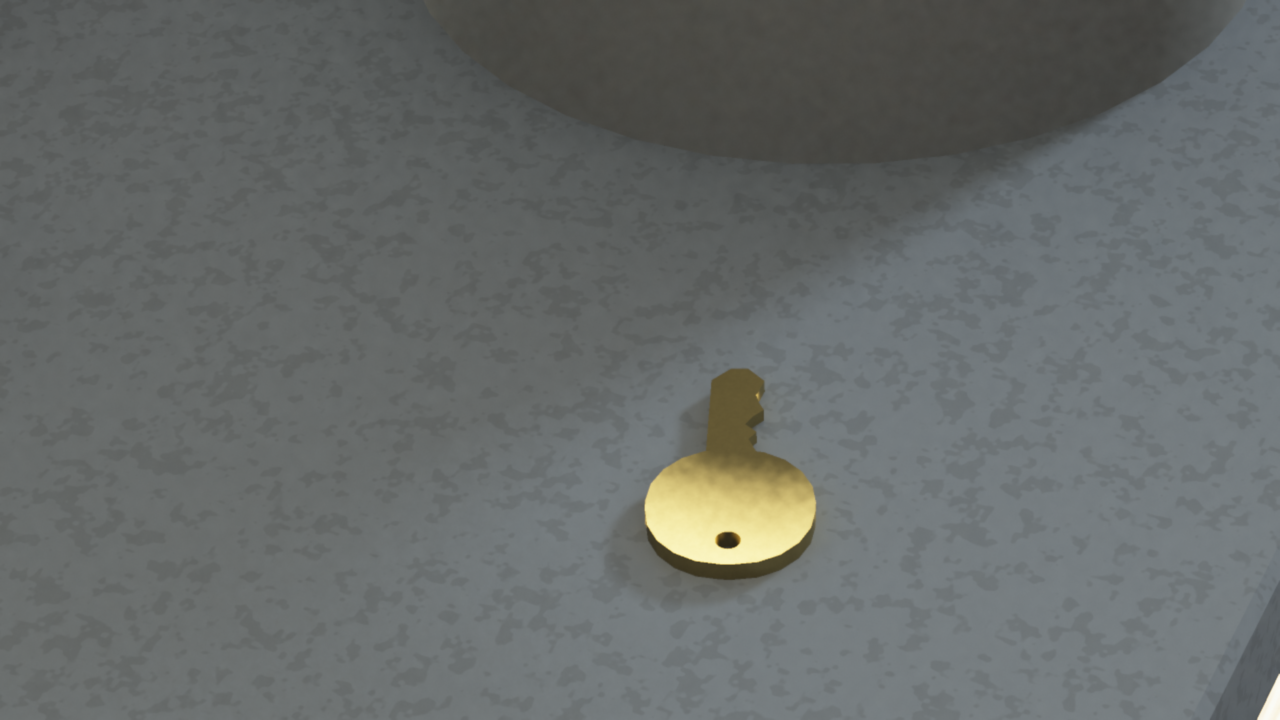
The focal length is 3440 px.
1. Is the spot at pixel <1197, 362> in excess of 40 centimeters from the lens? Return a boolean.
true
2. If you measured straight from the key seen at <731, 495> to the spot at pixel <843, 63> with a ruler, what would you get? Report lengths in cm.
~9.2 centimeters
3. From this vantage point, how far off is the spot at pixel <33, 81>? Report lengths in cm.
~62.6 centimeters
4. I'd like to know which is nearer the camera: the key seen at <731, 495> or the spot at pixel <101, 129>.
the key seen at <731, 495>
